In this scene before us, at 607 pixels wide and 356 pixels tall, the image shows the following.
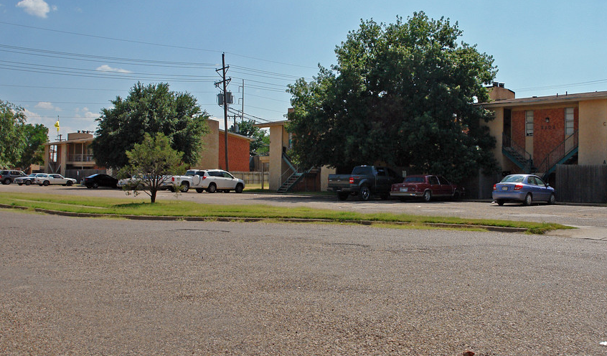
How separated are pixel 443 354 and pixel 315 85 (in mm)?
35056

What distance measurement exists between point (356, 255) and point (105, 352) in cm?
534

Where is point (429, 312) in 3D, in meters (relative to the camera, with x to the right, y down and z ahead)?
(1.22, 1.30, 5.65)

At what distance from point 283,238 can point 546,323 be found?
7.32 meters

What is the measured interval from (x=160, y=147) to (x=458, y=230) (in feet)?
41.7

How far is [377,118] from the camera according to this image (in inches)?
1401

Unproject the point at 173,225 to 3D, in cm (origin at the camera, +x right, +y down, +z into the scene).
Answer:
(-341, 124, 1582)

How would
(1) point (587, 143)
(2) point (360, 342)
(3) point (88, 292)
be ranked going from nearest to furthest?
1. (2) point (360, 342)
2. (3) point (88, 292)
3. (1) point (587, 143)

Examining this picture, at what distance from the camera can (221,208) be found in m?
20.5

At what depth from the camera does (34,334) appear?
5.24m

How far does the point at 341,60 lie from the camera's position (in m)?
37.4

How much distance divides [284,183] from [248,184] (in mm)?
12520

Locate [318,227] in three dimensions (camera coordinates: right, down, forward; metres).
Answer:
(0.39, 1.26, 15.11)

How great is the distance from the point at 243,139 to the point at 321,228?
55.9 metres

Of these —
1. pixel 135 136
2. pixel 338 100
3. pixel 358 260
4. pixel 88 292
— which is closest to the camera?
pixel 88 292

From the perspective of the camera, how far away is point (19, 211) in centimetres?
2238

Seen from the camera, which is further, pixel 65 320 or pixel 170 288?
pixel 170 288

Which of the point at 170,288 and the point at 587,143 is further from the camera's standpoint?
the point at 587,143

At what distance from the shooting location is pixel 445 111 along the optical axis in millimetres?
33553

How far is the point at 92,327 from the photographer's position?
5.42 m

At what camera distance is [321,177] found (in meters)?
45.0

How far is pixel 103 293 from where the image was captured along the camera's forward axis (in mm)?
6893

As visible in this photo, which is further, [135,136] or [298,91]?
[135,136]
